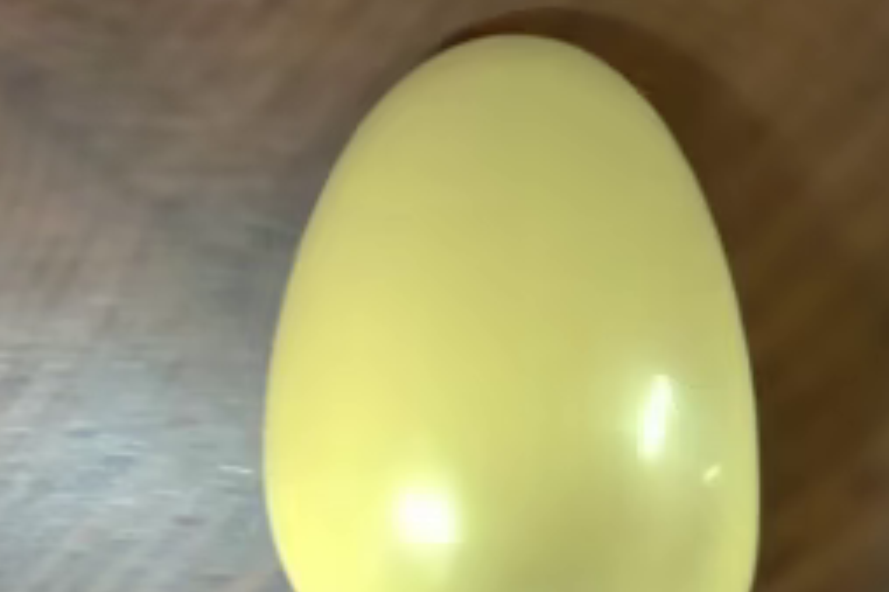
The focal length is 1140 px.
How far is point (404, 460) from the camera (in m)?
0.073
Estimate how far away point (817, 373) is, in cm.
7.8
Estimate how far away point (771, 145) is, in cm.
7.2
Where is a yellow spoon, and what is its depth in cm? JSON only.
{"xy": [512, 429], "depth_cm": 7.2}
